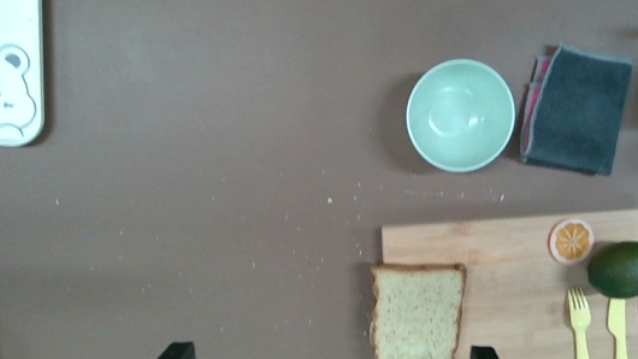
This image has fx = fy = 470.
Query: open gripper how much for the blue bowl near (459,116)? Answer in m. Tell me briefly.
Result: Around 0.118 m, I'd say.
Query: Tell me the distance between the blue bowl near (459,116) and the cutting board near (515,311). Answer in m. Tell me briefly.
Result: About 0.254 m apart.
